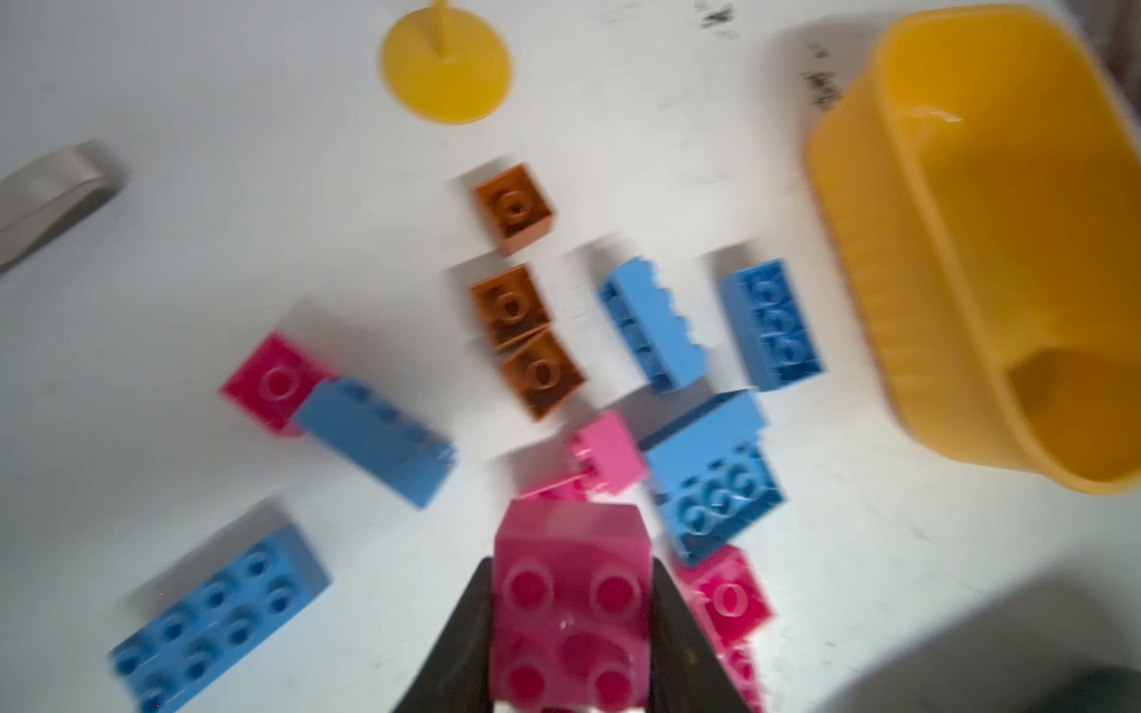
1. Tap the brown lego at column 541, row 372 on its right side, camera view. Does the brown lego at column 541, row 372 end up farther or closer, relative to the blue brick at column 188, row 647?
Closer.
2. Counting sideways only, which of the blue brick at column 188, row 647 or the brown lego at column 541, row 372 sits farther from the left side of the frame?
The brown lego.
